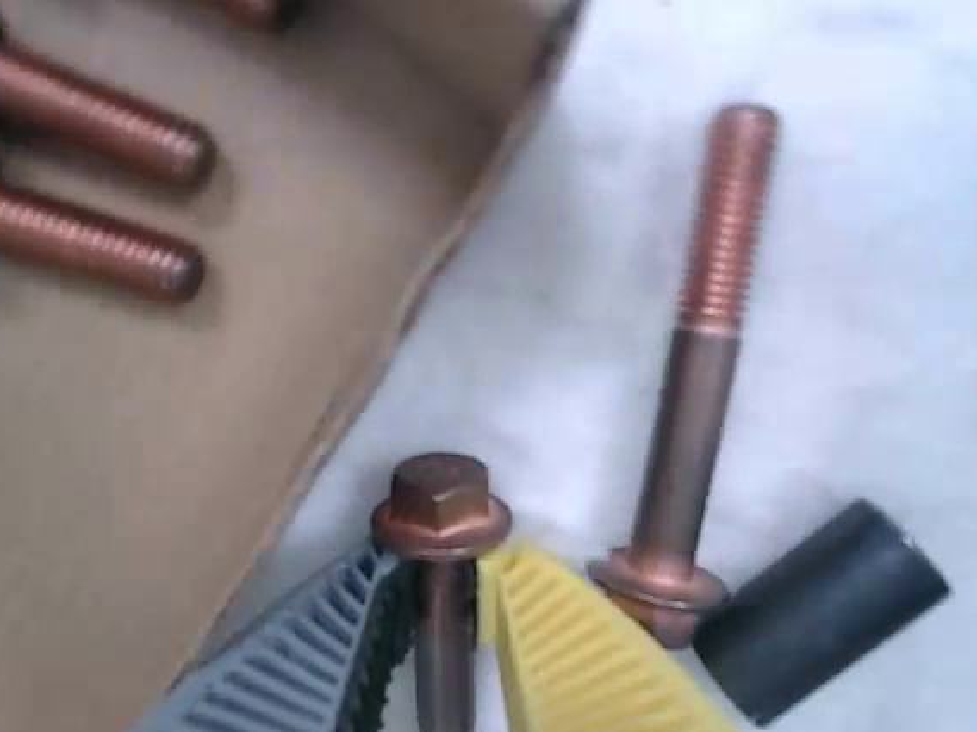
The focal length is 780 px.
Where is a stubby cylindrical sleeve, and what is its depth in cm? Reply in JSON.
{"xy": [821, 608], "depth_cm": 13.3}
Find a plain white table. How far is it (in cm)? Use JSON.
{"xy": [889, 207], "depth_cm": 12.1}
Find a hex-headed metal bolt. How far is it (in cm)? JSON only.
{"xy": [441, 507], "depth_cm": 11.7}
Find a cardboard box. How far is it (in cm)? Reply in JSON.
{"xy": [130, 517], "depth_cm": 15.7}
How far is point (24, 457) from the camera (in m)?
0.156
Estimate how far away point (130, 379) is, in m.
0.149
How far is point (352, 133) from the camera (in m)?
0.132
